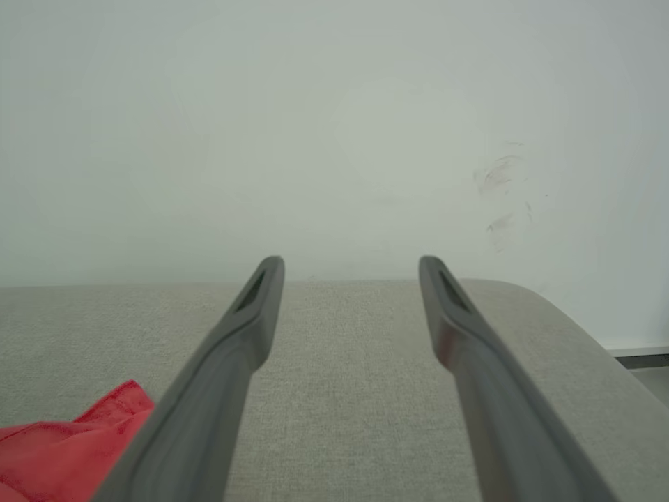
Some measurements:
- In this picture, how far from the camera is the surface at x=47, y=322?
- 36.8 cm from the camera.
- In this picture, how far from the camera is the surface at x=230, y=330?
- 8.2 cm from the camera.
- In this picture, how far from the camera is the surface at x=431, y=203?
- 59.5 cm from the camera.
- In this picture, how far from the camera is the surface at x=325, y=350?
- 32.2 cm from the camera.
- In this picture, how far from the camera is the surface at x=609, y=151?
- 56.1 cm from the camera.
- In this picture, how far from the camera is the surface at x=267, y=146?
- 55.4 cm from the camera.
